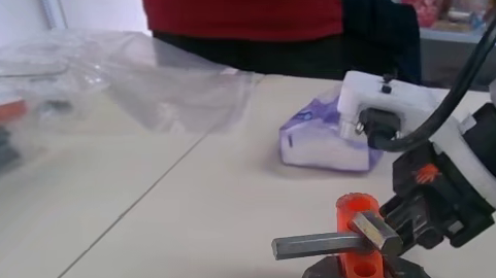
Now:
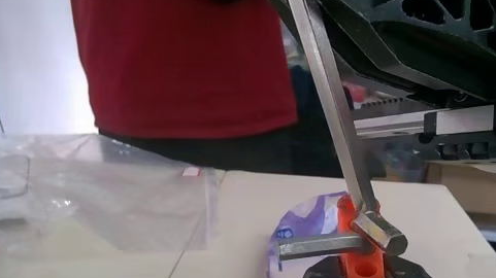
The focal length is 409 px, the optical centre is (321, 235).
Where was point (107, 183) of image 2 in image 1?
[146, 76]
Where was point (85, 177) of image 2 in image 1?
[125, 68]
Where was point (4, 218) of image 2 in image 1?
[47, 94]
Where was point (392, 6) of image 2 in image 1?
moved
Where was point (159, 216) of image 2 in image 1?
[190, 106]
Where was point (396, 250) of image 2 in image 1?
on the gripper
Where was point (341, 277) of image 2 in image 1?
on the gripper
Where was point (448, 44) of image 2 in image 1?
out of view
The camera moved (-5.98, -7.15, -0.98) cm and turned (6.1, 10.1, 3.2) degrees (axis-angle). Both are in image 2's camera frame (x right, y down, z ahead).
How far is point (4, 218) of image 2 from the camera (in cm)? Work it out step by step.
In image 1: (47, 94)
Lens distortion: too large to triangulate
Estimated depth ≈ 38.7 cm
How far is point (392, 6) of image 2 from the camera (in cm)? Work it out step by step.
In image 1: it moved, so can't triangulate
Estimated depth ≈ 8.2 cm
